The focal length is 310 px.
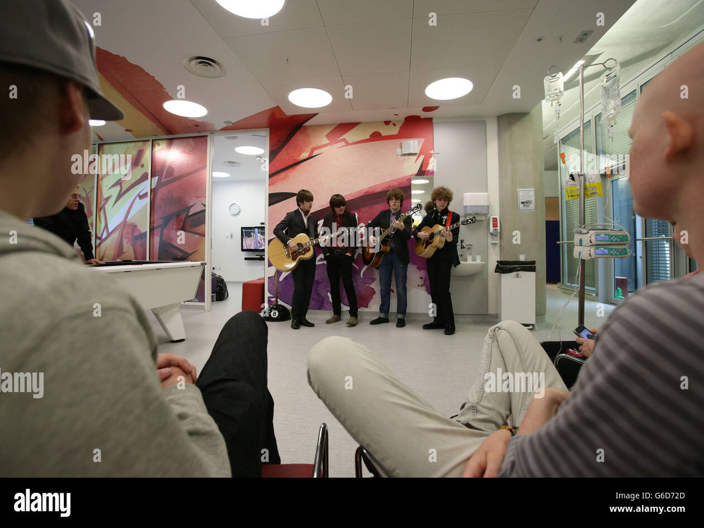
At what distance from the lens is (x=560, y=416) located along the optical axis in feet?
1.30

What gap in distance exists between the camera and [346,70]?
3.33 meters

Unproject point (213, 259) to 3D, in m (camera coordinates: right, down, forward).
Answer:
(-4.03, -0.12, 8.93)

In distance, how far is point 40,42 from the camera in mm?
334

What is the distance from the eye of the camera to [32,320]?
248mm

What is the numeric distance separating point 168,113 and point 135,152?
5.06 ft

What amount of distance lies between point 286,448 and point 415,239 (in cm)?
334

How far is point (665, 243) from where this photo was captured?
397 centimetres

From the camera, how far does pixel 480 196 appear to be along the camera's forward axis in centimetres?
428

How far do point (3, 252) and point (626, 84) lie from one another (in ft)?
20.6

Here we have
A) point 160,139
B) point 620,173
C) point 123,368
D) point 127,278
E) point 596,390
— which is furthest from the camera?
point 160,139

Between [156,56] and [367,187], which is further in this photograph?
[367,187]

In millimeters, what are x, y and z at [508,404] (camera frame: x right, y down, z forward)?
(472, 423, 937)

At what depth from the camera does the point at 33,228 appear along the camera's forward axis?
11.8 inches

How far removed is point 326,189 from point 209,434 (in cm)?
441

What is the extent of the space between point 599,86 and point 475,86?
233 centimetres

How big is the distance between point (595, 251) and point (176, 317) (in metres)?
3.71

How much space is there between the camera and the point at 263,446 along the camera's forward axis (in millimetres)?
917

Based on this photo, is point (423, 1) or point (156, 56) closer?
point (423, 1)

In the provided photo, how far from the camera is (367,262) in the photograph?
4256mm

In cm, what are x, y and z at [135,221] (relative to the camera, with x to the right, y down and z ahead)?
(-371, -73, 525)

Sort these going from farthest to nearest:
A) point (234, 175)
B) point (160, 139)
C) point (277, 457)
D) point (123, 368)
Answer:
point (234, 175)
point (160, 139)
point (277, 457)
point (123, 368)

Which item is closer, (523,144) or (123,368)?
(123,368)
